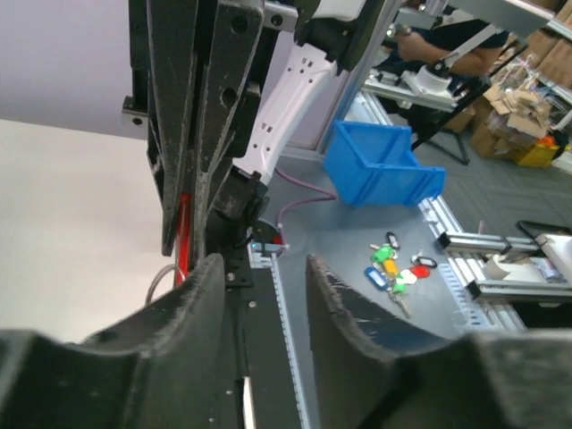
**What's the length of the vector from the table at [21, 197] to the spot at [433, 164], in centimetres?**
~283.0 centimetres

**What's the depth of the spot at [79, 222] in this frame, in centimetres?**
Maybe 57.1 centimetres.

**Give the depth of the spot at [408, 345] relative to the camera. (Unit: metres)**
That's 0.065 metres.

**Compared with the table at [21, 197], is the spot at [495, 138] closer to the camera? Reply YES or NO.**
NO

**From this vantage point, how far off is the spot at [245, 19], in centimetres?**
It's 16.8 centimetres away.

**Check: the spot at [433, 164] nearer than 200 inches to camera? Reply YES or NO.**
YES

